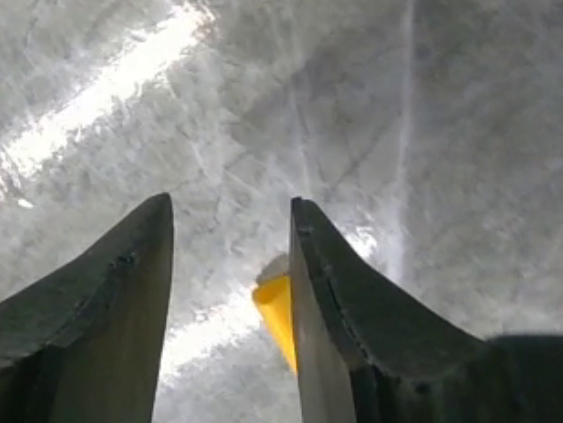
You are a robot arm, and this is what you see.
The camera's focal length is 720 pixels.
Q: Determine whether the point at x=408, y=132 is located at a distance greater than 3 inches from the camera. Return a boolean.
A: true
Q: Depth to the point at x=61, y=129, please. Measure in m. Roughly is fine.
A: 0.18 metres
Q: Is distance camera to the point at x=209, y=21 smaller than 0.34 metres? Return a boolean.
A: true
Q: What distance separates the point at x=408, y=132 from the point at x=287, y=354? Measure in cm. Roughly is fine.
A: 7 centimetres
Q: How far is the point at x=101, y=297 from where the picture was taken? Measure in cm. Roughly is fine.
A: 9 centimetres
